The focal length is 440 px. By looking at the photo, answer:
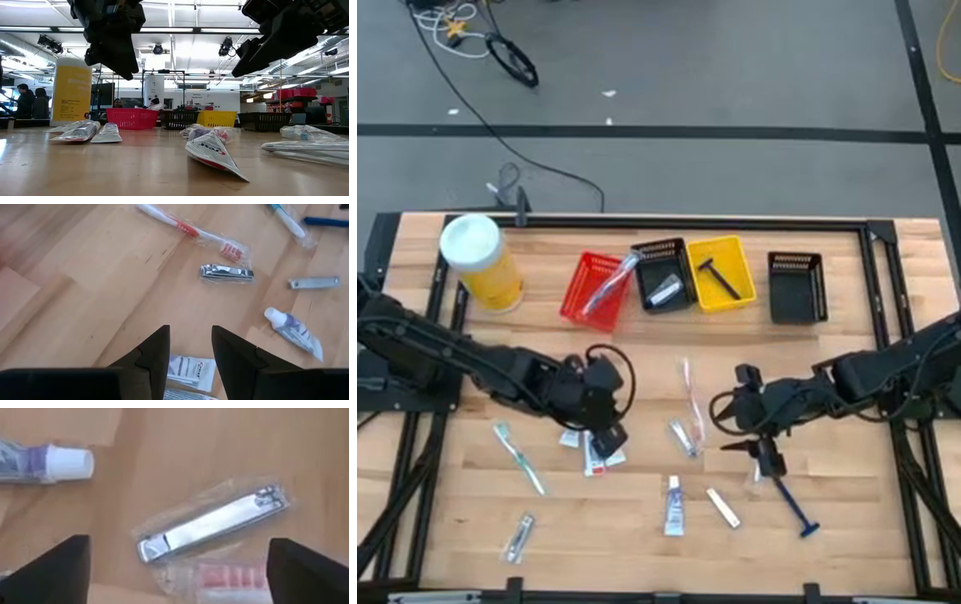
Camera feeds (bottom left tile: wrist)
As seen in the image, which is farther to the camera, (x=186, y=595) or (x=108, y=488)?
(x=108, y=488)

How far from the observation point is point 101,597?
8.21 inches

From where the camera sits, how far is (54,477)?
0.727 feet

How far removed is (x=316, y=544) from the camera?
0.736ft

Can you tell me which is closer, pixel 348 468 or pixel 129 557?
pixel 129 557

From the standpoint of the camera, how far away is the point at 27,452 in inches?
8.63

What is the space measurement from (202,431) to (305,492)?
0.217ft

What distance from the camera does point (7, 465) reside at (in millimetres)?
218

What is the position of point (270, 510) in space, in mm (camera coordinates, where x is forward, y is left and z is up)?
(221, -47, -2)

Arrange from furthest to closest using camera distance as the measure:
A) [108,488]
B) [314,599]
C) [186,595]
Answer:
[108,488], [186,595], [314,599]

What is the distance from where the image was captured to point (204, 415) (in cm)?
25.8

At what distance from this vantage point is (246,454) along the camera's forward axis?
0.247 m

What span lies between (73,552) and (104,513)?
0.138 metres

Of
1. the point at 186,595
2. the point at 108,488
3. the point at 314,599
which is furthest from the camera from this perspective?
the point at 108,488

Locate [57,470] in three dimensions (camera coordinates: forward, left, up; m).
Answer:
(0.220, 0.060, 0.018)

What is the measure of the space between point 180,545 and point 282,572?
0.115 m

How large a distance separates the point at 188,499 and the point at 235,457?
38 mm

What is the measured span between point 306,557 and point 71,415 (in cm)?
19.6

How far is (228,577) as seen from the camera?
0.672ft

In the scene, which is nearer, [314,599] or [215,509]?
[314,599]

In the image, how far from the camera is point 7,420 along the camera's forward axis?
0.253 m

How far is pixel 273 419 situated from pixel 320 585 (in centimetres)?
18.8

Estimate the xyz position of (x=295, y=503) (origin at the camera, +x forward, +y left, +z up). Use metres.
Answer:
(0.234, -0.063, 0.001)
